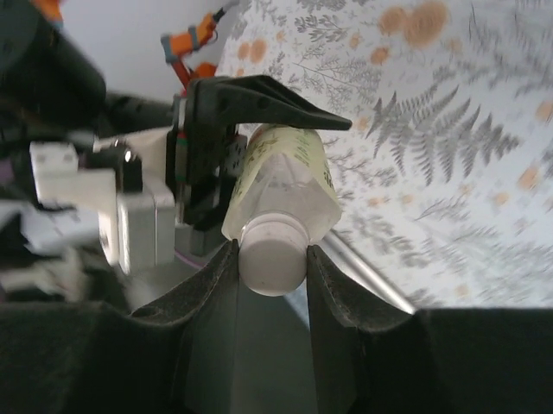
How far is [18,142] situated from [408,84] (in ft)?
1.181

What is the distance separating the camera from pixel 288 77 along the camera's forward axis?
20.09 inches

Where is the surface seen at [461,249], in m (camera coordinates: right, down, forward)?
(0.180, 0.043, 0.332)

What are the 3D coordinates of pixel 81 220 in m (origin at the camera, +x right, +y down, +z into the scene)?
(-0.247, 0.019, 0.424)

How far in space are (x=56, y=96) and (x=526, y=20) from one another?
373mm

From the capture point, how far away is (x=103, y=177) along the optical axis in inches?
5.59

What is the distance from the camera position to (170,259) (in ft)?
0.558

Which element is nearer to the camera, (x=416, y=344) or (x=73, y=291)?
(x=416, y=344)

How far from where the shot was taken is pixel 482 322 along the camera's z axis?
0.033 metres

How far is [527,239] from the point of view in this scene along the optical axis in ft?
0.962

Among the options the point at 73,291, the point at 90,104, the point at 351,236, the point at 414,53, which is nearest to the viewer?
the point at 90,104

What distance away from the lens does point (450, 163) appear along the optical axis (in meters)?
0.341

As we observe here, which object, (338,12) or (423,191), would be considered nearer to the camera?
(423,191)

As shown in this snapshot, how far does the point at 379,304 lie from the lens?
0.264 ft

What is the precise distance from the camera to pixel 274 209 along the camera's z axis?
169mm

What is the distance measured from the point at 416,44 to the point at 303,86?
166 mm

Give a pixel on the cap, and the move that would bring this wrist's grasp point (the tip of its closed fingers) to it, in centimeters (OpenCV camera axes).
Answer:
(273, 263), offset (0.0, 0.5, -0.9)

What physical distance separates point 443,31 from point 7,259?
568 mm
